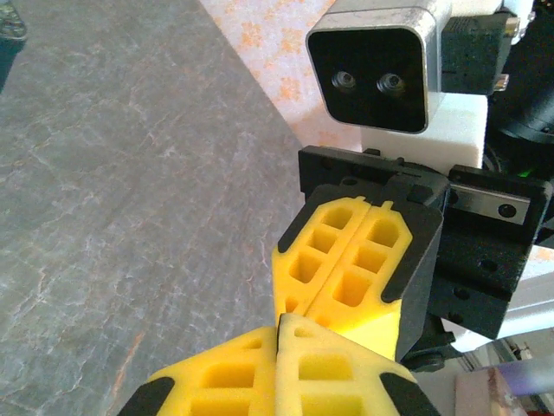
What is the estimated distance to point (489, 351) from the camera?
1039 millimetres

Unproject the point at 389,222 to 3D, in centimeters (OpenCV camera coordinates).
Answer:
(4.1, 0.5, 12.1)

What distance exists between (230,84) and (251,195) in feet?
0.791

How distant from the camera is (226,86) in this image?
617 mm

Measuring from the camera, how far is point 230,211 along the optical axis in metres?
0.467

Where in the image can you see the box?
(7, 35)

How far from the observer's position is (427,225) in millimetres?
114

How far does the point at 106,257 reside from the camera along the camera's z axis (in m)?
0.311

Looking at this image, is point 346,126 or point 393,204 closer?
point 393,204

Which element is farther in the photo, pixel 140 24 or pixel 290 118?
pixel 290 118

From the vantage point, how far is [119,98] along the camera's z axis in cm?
41.4

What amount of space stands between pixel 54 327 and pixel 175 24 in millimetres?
523

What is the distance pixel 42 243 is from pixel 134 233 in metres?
0.083

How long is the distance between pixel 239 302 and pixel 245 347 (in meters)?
0.337

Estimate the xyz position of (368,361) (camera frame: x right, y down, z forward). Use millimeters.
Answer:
(18, 29, 65)

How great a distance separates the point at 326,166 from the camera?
0.161 meters

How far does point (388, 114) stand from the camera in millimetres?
123

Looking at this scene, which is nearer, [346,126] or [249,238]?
[249,238]
